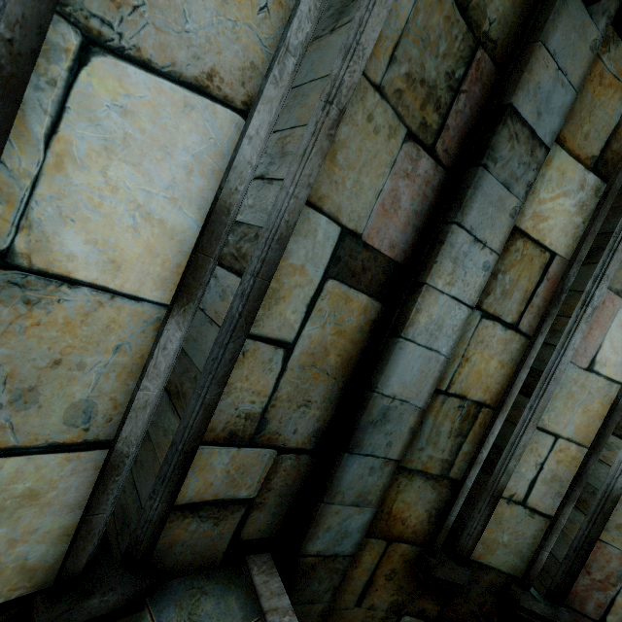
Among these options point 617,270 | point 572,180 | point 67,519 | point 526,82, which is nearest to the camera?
point 67,519

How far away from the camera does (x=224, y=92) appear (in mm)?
1077

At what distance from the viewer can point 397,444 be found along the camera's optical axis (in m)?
2.06

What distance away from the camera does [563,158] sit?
2.19m

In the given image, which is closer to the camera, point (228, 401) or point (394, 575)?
point (228, 401)

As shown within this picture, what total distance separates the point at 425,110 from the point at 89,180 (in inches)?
63.6

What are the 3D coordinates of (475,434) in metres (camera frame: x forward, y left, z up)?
(2.43, -1.29, -0.97)

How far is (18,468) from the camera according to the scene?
1054mm

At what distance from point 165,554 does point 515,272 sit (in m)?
2.79

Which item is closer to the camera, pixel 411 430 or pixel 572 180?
pixel 411 430

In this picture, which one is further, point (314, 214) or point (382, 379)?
point (382, 379)

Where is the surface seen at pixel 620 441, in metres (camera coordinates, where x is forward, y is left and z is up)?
(2.58, -2.57, -1.08)

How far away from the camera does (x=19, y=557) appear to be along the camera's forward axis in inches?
45.4

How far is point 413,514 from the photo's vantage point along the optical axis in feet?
7.95

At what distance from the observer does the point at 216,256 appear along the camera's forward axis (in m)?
1.23

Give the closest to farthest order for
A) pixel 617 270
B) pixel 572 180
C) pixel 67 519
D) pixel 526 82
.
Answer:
pixel 67 519 → pixel 526 82 → pixel 572 180 → pixel 617 270

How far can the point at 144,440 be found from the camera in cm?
162

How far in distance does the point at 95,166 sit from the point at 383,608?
3.47 metres

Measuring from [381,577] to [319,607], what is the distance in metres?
0.60

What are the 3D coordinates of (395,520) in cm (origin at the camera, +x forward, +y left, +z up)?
(239, -65, -161)

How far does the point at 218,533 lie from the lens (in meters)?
1.75

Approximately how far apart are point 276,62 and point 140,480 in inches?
75.2

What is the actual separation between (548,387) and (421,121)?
2181mm
